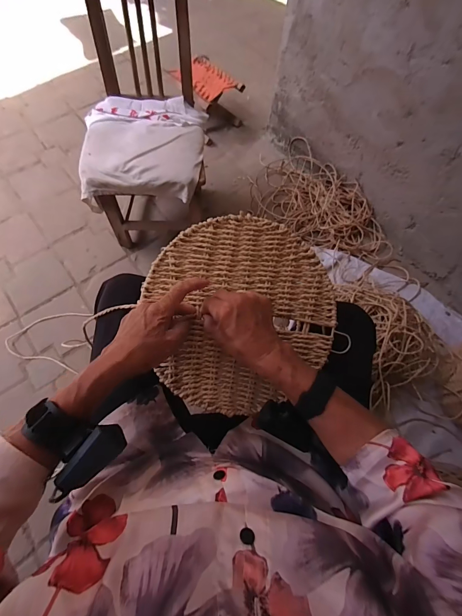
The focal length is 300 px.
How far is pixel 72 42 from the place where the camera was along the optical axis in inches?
72.20

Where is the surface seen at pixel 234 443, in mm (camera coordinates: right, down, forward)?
(4, 185, 409)

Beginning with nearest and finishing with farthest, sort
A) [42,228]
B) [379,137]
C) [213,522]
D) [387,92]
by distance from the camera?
1. [213,522]
2. [387,92]
3. [379,137]
4. [42,228]

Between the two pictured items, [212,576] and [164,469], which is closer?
[212,576]

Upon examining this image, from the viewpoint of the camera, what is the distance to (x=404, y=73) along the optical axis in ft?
2.81

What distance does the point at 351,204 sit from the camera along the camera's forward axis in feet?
3.99

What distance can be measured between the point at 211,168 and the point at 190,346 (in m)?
1.15

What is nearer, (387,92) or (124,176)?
(124,176)

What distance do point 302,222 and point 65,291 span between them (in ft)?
3.04

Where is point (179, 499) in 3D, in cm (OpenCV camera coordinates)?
(-5.1, 19.2, 30.1)

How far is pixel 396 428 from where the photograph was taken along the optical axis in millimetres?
949

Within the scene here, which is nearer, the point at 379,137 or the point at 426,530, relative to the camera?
the point at 426,530

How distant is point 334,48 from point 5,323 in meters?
1.37

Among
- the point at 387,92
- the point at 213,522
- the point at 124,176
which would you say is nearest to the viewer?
the point at 213,522

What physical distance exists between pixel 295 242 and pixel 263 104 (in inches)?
61.88

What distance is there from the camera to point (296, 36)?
1.03 meters

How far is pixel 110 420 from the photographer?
15.84 inches

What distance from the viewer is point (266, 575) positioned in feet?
0.76

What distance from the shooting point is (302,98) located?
1.15 meters

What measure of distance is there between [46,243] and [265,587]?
1227 millimetres

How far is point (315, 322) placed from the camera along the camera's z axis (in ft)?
1.48

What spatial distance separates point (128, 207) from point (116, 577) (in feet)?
3.60

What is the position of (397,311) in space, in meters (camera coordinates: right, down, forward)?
(0.522, 0.012, 0.944)
